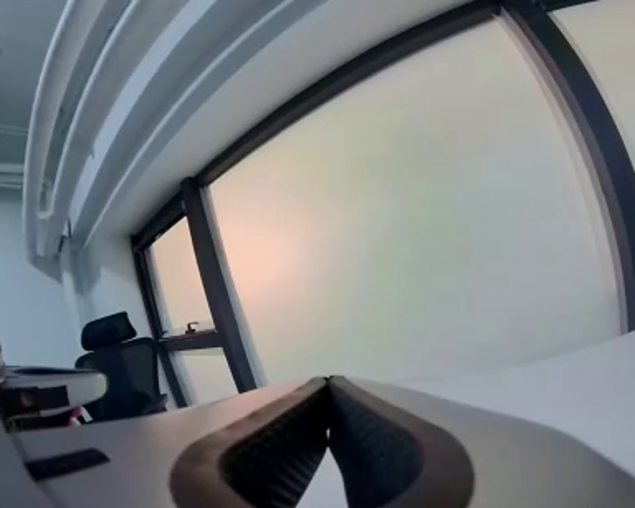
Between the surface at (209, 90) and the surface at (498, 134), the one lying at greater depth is the surface at (209, 90).
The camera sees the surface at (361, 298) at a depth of 1009 millimeters.
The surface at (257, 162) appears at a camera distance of 1246 millimeters.
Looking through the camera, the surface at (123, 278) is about 1808 millimeters away.
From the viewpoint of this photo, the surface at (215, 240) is 1427 millimeters away.
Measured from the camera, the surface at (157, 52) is 749 millimeters away.
